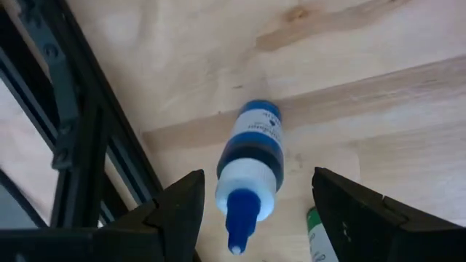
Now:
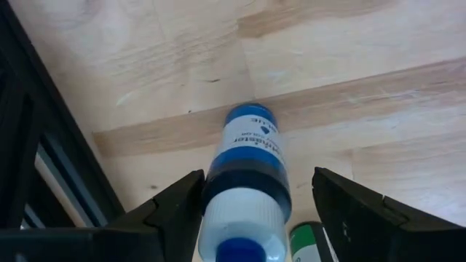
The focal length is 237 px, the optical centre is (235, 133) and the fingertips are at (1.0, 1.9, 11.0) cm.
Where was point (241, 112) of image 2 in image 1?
[253, 106]
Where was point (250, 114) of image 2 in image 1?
[260, 108]
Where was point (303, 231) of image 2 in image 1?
[314, 215]
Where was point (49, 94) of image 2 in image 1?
[111, 103]
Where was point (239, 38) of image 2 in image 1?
[257, 52]
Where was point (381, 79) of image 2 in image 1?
[379, 80]
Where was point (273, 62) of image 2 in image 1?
[285, 70]
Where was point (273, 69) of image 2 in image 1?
[285, 75]
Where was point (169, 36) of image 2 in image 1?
[201, 54]
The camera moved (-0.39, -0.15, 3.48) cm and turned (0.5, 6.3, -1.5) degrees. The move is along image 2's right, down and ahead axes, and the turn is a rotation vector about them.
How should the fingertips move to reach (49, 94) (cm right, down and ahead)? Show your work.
Match in image 1: (111, 103)
Lens distortion: small
Without the rotation = (111, 103) rotated by (-0.5, -6.3, 1.5) degrees = (77, 99)
Shift in x = 77 − 49 = 28 px
Pixels from centre = 77 − 235 = -158 px
Depth = (focal length × move right − pixels from centre × move ahead) ÷ shift = (237 × (-0.39) − (-158) × 3.48) ÷ 28 = (-92.43 − (-549.84)) ÷ 28 = 457.41 ÷ 28 = 16.3 cm
Right of the camera ≈ -13.0 cm
Down from the camera ≈ -2.7 cm
Offset = (right, down, depth) − fingertips = (-13.0, -2.7, 16.3) − (1.0, 1.9, 11.0) = (-14.0, -4.6, 5.3) cm
Between the fingers? no
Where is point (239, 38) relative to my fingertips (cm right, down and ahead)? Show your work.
Match in image 1: (257, 52)
Lens distortion: small
Without the rotation = (257, 52) rotated by (-0.5, -6.3, 1.5) degrees = (233, 55)
Shift in y = 55 − 38 = 17 px
Pixels from centre = 55 − 133 = -78 px
Depth = (focal length × move down − pixels from centre × move ahead) ÷ shift = (237 × (-0.15) − (-78) × 3.48) ÷ 17 = (-35.55 − (-271.44)) ÷ 17 = 235.89 ÷ 17 = 13.9 cm
Right of the camera = (x − centre x) × depth ÷ focal length = (239 − 235) × 13.9 ÷ 237 = 0.2 cm
Down from the camera = (y − centre y) × depth ÷ focal length = (38 − 133) × 13.9 ÷ 237 = -5.6 cm
Offset = (right, down, depth) − fingertips = (0.2, -5.6, 13.9) − (1.0, 1.9, 11.0) = (-0.8, -7.5, 2.9) cm
Between the fingers? no
